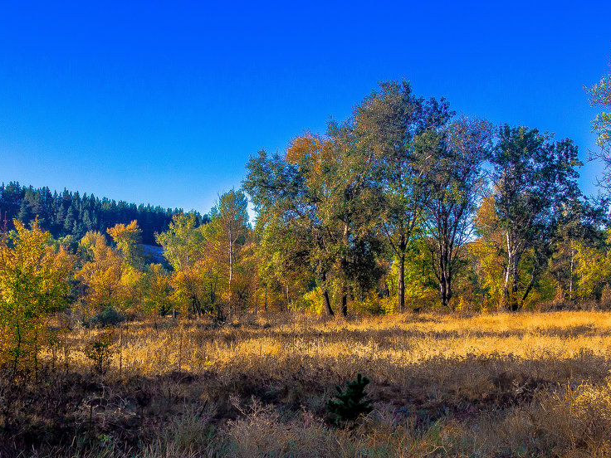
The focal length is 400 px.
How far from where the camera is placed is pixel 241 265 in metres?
35.1

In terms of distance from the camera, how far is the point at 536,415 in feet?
18.3

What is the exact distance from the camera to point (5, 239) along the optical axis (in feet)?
25.3

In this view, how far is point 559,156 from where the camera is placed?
928 inches

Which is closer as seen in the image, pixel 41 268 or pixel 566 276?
pixel 41 268

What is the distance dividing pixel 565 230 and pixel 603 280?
2541cm

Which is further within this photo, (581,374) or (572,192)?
(572,192)

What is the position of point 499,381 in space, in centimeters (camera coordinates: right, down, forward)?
(357, 285, 796)

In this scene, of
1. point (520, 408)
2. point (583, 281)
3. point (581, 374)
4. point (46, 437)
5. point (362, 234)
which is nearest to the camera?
point (46, 437)

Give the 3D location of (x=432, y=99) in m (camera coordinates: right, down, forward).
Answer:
(7.16, -7.47, 24.02)

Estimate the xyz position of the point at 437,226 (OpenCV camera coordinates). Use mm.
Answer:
(7733, -179, 24976)

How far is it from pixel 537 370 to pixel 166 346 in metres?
9.33

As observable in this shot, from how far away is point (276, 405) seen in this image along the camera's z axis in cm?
716

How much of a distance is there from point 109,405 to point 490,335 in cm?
1270

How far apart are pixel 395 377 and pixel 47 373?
7.09 m

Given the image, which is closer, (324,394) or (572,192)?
(324,394)

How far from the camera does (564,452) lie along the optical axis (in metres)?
4.53

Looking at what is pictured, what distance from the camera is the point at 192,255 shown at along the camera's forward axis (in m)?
43.3

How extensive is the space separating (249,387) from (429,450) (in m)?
4.31

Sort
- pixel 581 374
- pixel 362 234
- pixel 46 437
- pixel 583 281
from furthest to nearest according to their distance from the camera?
pixel 583 281 → pixel 362 234 → pixel 581 374 → pixel 46 437

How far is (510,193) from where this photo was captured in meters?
23.8

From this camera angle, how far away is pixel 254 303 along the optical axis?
3657 centimetres

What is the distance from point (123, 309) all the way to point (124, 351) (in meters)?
17.5
